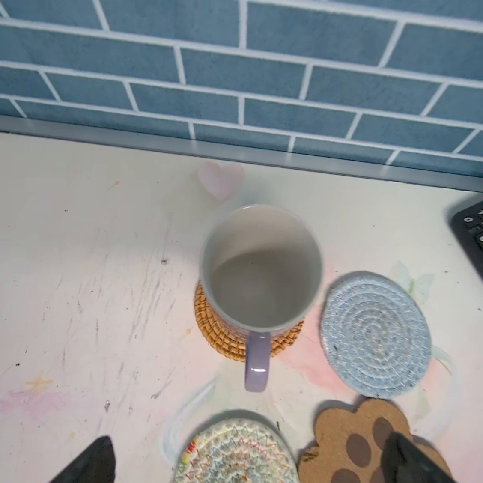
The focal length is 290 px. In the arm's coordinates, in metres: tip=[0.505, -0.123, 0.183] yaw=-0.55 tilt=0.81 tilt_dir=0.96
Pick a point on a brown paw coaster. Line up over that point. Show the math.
Brown paw coaster: pixel (339, 466)
Spot straight below the gripper: (233, 410)
Offset right in the image ≈ 0.091 m
Offset up in the image ≈ -0.041 m
Image right, in the arm's axes = (cos(yaw), sin(yaw)) = (cos(-0.55), sin(-0.55)) = (0.853, -0.523)
Image up, in the arm's axes = (-sin(yaw), cos(yaw)) = (0.523, 0.853)
Move = offset right * image right + offset up * image up = 0.091 * (0.853, -0.523) + (-0.041) * (0.523, 0.853) = (0.056, -0.083) m
Target = tip + move = (0.505, -0.123) + (0.056, -0.083) = (0.561, -0.206) m
Length of the move = sqrt(0.056^2 + (-0.083)^2) = 0.100 m
Already lined up (within 0.02 m)? 0.100 >= 0.02, so no
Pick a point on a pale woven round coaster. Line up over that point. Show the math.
Pale woven round coaster: pixel (237, 473)
Spot straight below the gripper: (233, 410)
Offset right in the image ≈ 0.004 m
Offset up in the image ≈ -0.045 m
Image right, in the arm's axes = (cos(yaw), sin(yaw)) = (cos(-0.55), sin(-0.55)) = (0.853, -0.523)
Image up, in the arm's axes = (-sin(yaw), cos(yaw)) = (0.523, 0.853)
Move = offset right * image right + offset up * image up = 0.004 * (0.853, -0.523) + (-0.045) * (0.523, 0.853) = (-0.020, -0.040) m
Target = tip + move = (0.505, -0.123) + (-0.020, -0.040) = (0.485, -0.163) m
Length of the move = sqrt((-0.020)^2 + (-0.040)^2) = 0.045 m
Already lined up (within 0.02 m)? 0.045 >= 0.02, so no
